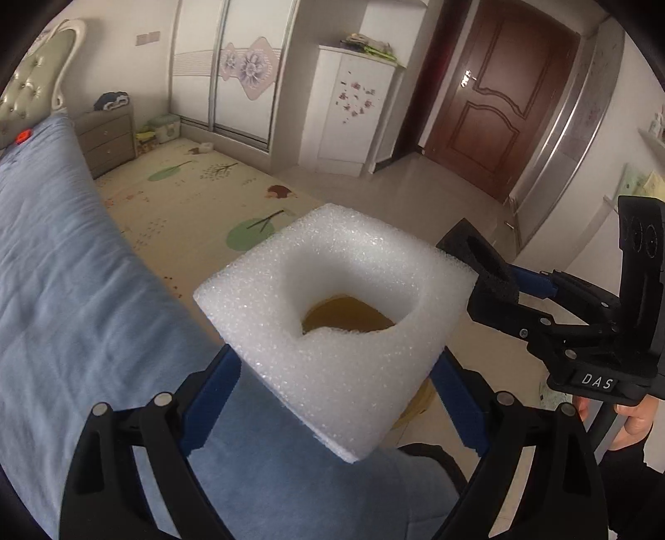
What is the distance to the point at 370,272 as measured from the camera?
0.376 feet

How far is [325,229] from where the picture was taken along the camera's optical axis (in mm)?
114

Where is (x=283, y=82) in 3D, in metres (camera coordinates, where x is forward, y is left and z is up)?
(0.899, 0.234, 0.899)

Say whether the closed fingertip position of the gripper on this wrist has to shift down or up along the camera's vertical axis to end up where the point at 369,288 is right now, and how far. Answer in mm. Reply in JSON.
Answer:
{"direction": "up", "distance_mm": 30}

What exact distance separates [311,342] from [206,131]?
175.4 cm

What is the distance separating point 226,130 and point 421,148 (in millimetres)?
1704

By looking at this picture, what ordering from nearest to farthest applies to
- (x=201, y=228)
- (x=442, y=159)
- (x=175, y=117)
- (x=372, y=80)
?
(x=201, y=228), (x=372, y=80), (x=175, y=117), (x=442, y=159)

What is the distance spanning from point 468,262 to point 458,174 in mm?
2390

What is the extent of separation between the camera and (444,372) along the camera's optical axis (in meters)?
0.090

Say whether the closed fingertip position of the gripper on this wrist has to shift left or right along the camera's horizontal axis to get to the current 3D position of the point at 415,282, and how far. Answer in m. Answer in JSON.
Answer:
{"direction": "right", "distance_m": 0.035}

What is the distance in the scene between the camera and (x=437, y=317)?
92 mm

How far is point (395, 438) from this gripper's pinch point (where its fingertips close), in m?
0.607

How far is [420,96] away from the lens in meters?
1.453

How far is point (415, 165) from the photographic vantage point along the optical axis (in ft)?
6.094

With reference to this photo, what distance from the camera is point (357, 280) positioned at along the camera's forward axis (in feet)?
0.388

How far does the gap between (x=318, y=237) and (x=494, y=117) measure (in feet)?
7.817

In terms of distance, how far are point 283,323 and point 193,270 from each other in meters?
0.799

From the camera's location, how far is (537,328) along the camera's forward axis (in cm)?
9.7

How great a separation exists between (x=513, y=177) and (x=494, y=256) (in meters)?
2.340

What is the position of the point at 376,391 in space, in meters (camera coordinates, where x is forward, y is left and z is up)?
(0.073, -0.013, -0.035)

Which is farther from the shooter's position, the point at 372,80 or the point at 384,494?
the point at 372,80

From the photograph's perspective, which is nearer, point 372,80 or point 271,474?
point 271,474

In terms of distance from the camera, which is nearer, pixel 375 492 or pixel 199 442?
pixel 199 442

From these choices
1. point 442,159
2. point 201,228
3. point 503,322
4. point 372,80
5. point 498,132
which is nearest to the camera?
point 503,322

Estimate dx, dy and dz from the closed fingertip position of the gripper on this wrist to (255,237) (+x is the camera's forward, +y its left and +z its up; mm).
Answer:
(777, 291, 185)

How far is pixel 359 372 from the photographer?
0.251 feet

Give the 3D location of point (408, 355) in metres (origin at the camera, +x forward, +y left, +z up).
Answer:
(0.082, -0.025, -0.026)
